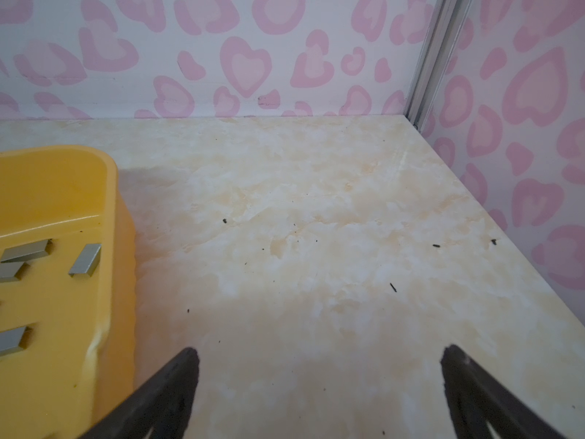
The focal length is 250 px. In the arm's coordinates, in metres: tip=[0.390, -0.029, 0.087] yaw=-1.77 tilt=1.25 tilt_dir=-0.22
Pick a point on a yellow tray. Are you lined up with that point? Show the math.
Yellow tray: at (44, 390)
Going straight down, the gripper lands at: (308, 404)
Gap right in the picture ~ -0.154 m
Gap up in the picture ~ 0.006 m
Picture right, in the arm's axes = (cos(yaw), sin(yaw)) = (cos(-1.77), sin(-1.77)) = (-0.198, -0.980)
Picture up, in the arm's axes = (-sin(yaw), cos(yaw)) = (0.980, -0.198)
Move = gap right * picture right + gap up * picture up = -0.154 * (-0.198, -0.980) + 0.006 * (0.980, -0.198) = (0.036, 0.150) m
Target = tip + move = (0.390, -0.029) + (0.036, 0.150) = (0.426, 0.121) m
Distance to move = sqrt(0.036**2 + 0.150**2) = 0.154 m
Lined up (within 0.02 m)? 0.154 >= 0.02, so no
